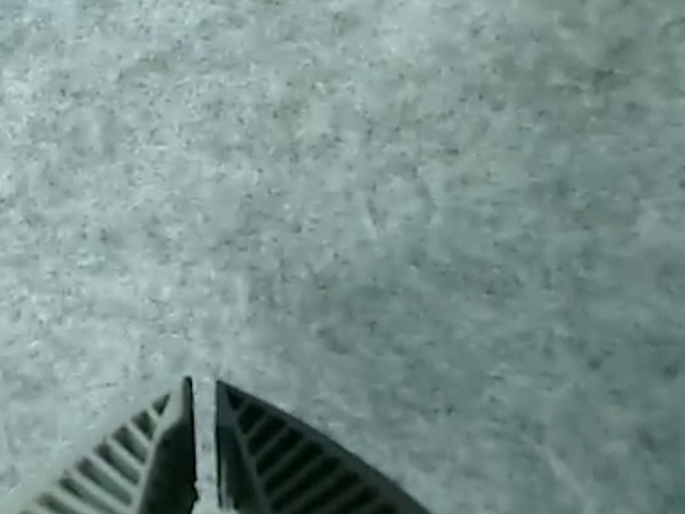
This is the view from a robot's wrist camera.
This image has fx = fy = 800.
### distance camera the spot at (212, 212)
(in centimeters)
approximately 16.5 centimeters

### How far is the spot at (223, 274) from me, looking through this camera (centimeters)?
approximately 16.4 centimeters

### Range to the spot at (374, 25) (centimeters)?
approximately 16.8 centimeters

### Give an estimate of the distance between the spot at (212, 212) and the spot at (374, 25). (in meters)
approximately 0.051 meters

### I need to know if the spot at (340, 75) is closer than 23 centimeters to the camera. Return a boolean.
true

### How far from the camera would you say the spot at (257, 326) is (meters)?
approximately 0.162 meters

